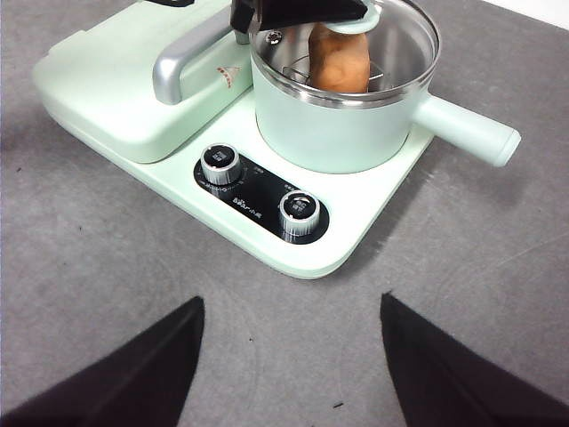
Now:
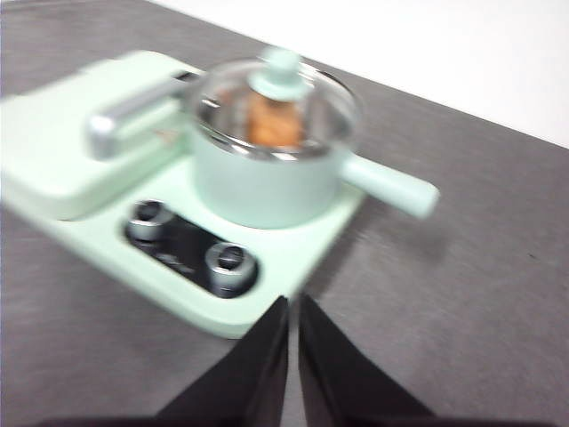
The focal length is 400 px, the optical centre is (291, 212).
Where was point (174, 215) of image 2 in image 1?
[243, 159]
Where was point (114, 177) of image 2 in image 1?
[184, 121]
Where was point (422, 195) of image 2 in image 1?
[502, 141]
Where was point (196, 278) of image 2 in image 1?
[266, 222]
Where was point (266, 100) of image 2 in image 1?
[333, 34]
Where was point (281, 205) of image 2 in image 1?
[349, 151]
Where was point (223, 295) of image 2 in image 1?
[292, 241]
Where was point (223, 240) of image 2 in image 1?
[292, 186]
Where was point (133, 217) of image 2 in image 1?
[205, 162]
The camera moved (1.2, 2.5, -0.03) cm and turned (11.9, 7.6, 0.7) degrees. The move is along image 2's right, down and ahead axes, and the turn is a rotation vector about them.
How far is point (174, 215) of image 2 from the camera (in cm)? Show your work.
In image 1: (243, 159)
Lens distortion: small
Without the rotation = (243, 159) rotated by (-11.9, -7.6, -0.7) degrees = (188, 243)
Parallax in y = 243 − 215 = 28 px
Pixels from centre = 243 − 212 = 31 px
Depth = (focal length × move down − pixels from centre × move ahead) / parallax = (400 × 2.5 − 31 × (-0.03)) / 28 = (1000 − (-0.93)) / 28 = 1000.93 / 28 = 35.7 cm
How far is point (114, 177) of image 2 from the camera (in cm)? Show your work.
In image 1: (184, 121)
Lens distortion: small
Without the rotation = (184, 121) rotated by (-11.9, -7.6, -0.7) degrees = (127, 205)
Parallax in y = 205 − 177 = 28 px
Pixels from centre = 205 − 212 = -7 px
Depth = (focal length × move down − pixels from centre × move ahead) / parallax = (400 × 2.5 − (-7) × (-0.03)) / 28 = (1000 − 0.21) / 28 = 999.79 / 28 = 35.7 cm
